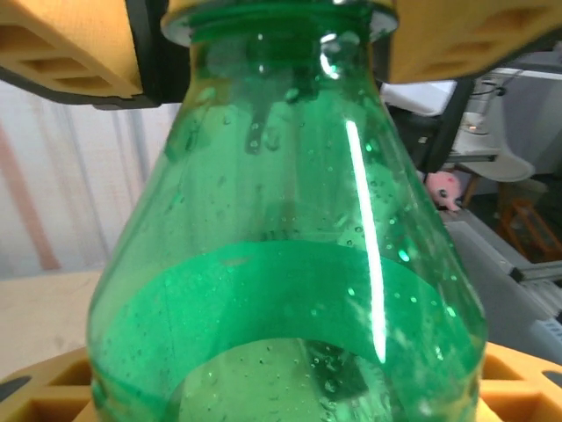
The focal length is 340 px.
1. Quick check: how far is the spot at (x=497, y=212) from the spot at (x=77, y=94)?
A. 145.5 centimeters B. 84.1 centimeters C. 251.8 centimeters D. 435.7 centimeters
C.
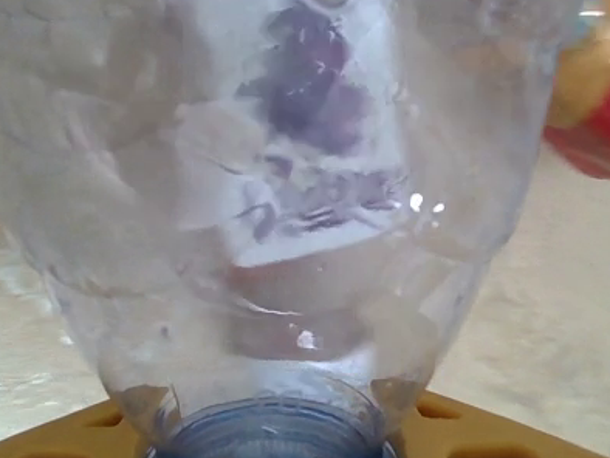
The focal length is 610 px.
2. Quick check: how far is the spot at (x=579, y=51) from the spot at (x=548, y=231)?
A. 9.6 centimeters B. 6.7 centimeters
A.
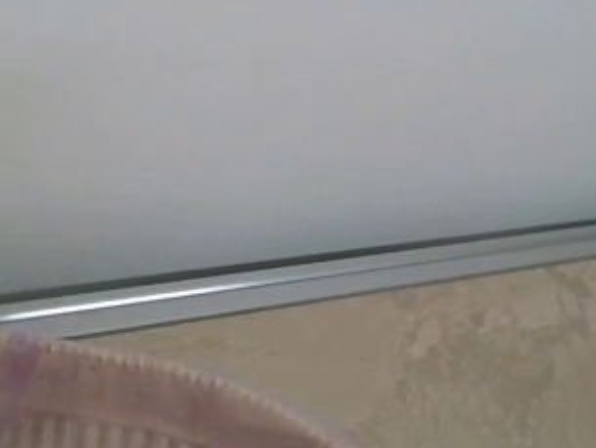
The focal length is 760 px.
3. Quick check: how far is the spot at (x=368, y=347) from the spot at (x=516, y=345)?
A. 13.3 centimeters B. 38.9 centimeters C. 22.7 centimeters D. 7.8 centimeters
A.
